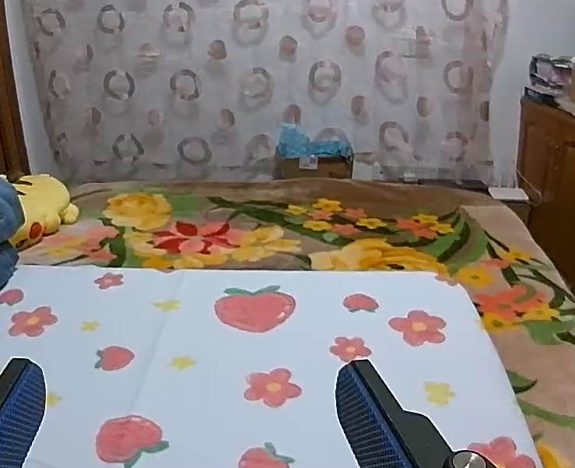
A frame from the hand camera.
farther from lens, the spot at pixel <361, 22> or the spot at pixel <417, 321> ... the spot at pixel <361, 22>
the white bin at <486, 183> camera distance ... not in view
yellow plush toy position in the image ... <43, 209>
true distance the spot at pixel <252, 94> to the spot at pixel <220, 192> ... 0.75 m
